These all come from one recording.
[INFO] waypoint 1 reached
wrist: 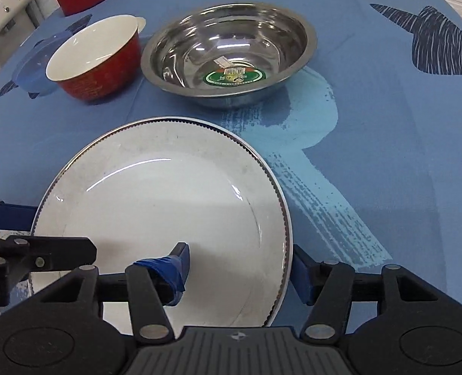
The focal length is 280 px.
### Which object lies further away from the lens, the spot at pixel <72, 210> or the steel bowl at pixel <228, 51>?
the steel bowl at pixel <228, 51>

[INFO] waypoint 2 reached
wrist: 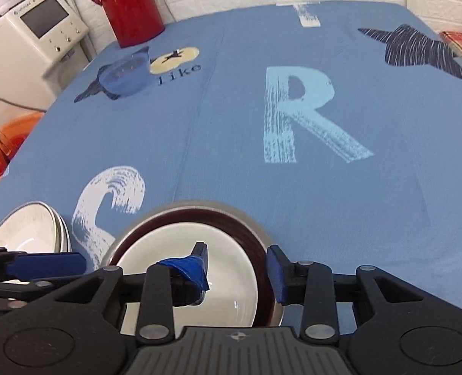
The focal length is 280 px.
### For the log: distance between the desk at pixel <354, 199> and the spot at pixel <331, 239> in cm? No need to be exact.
5 centimeters

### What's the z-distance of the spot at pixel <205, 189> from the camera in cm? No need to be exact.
29 centimeters

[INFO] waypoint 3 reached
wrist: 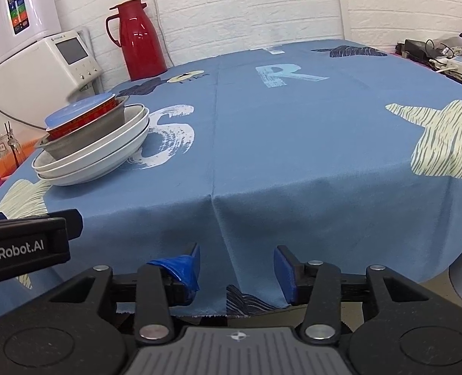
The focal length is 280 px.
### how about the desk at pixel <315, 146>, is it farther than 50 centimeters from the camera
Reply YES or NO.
NO

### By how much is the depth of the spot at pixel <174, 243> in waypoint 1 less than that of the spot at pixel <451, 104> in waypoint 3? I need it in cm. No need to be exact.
14 centimeters

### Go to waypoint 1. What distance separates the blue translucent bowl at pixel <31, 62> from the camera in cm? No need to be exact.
29 centimeters

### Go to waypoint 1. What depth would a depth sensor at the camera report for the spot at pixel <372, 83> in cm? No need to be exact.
23 centimeters

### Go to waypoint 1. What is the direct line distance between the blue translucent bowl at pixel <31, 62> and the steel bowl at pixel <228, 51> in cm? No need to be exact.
28 centimeters

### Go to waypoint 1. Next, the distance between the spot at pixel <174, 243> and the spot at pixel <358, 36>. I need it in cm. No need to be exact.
29 centimeters

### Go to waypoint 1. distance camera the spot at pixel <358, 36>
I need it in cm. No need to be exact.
27 centimeters

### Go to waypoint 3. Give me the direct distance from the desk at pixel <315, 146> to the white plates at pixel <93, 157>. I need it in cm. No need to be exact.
24 centimeters

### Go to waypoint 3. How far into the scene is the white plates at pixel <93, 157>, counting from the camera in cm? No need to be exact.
28 centimeters

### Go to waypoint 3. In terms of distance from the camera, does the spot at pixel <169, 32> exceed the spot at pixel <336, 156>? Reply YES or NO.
YES

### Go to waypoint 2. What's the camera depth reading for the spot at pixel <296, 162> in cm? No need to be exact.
29 centimeters

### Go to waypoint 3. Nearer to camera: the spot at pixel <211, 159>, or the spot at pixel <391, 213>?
the spot at pixel <391, 213>

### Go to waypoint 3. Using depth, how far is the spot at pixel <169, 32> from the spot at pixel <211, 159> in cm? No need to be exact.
85 centimeters

